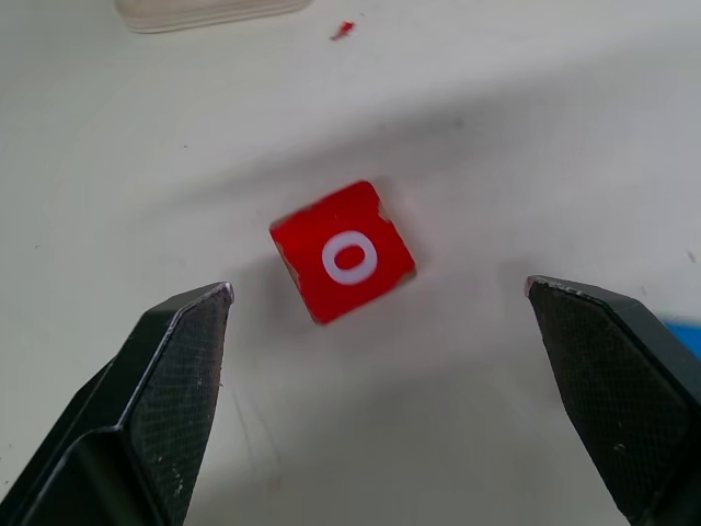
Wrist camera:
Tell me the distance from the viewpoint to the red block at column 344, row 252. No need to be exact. That's 12 cm.
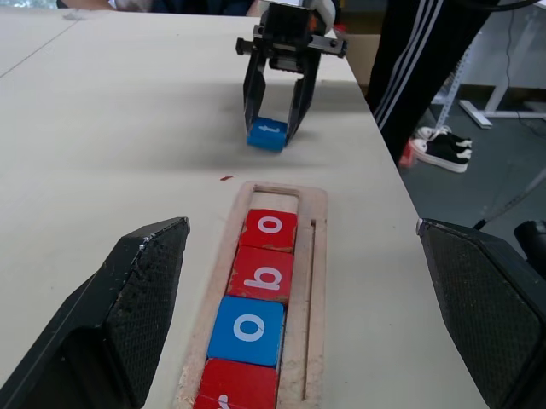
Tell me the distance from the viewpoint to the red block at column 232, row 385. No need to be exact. That's 14 cm.
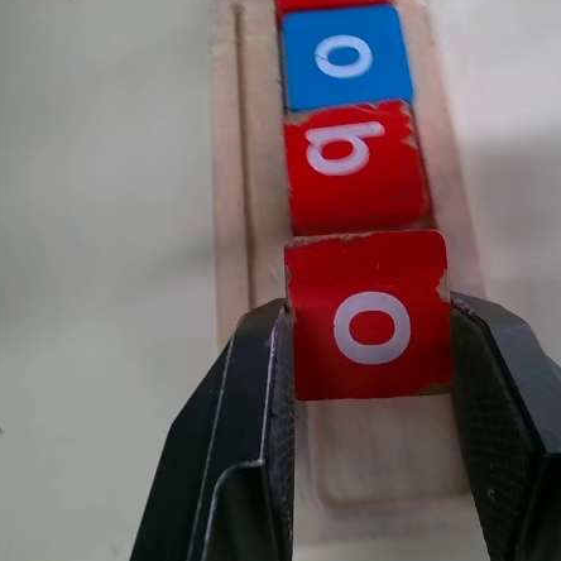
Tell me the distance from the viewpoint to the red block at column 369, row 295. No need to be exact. That's 10 cm.
